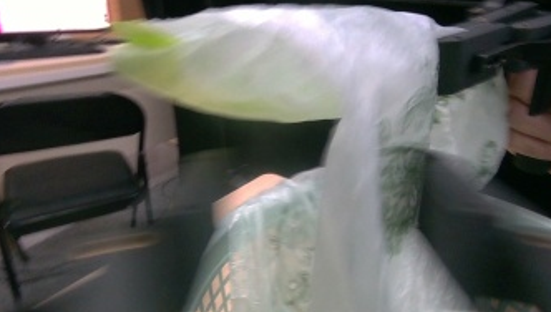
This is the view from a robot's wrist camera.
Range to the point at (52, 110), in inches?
37.5in
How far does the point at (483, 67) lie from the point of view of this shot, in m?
0.153m
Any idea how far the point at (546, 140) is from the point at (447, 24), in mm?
1098mm
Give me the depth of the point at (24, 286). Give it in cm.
134.2cm
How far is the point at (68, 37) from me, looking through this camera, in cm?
184.7cm
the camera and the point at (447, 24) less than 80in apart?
Yep
